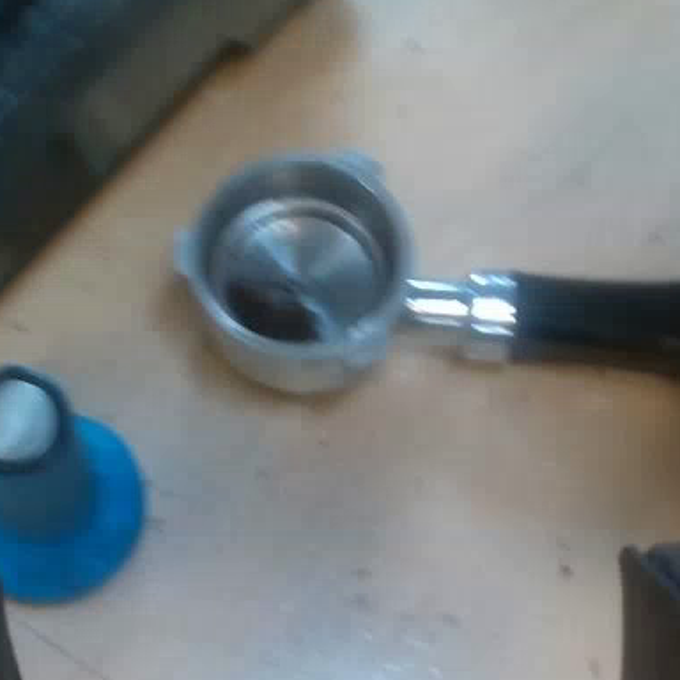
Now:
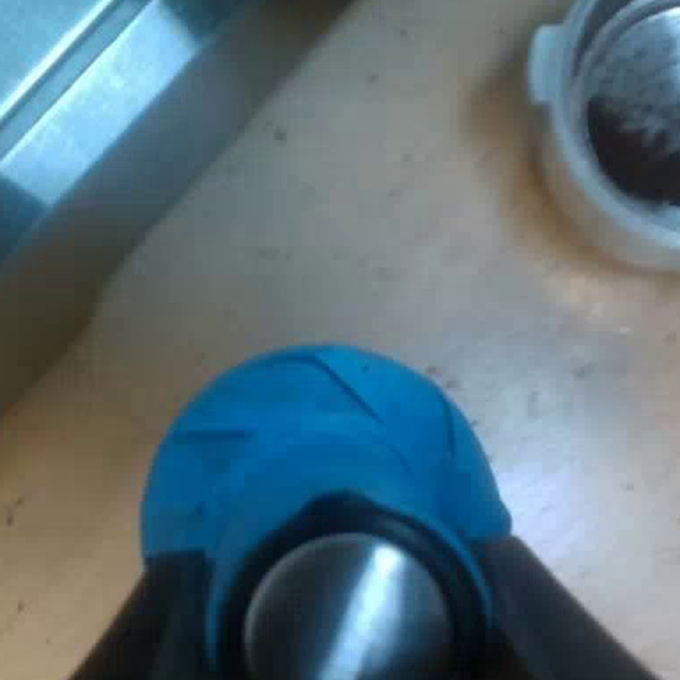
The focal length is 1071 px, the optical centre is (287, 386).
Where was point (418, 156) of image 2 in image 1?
[123, 338]
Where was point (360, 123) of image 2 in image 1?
[78, 319]
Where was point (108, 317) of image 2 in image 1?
out of view
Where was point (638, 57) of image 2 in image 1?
[257, 251]
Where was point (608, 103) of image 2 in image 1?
[241, 280]
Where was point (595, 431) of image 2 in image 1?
[275, 516]
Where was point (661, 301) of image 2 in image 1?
[310, 420]
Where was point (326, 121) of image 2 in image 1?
[53, 320]
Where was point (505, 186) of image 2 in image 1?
[189, 353]
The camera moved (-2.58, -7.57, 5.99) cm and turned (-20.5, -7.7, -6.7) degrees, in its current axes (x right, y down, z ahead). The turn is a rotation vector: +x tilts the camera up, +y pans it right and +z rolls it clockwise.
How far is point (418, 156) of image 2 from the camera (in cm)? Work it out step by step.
Match in image 1: (123, 338)
Lens distortion: small
Corrected for the turn = (123, 338) rotated by (20.5, 7.7, 6.7) degrees = (293, -79)
Disparity in y = -79 - 156 = -235 px
Pixels from centre = -79 - 386 = -465 px
Depth = (focal length * move down - pixels from centre * move ahead) / disparity = (1071 * (-7.57) - (-465) * 5.99) / (-235) = (-8107.47 - (-2785.35)) / (-235) = -5322.12 / (-235) = 22.6 cm
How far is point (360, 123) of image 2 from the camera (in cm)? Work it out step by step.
Match in image 1: (78, 319)
Lens distortion: small
Corrected for the turn = (78, 319) rotated by (20.5, 7.7, 6.7) degrees = (247, -106)
Disparity in y = -106 - 123 = -229 px
Pixels from centre = -106 - 386 = -492 px
Depth = (focal length * move down - pixels from centre * move ahead) / disparity = (1071 * (-7.57) - (-492) * 5.99) / (-229) = (-8107.47 - (-2947.08)) / (-229) = -5160.39 / (-229) = 22.5 cm
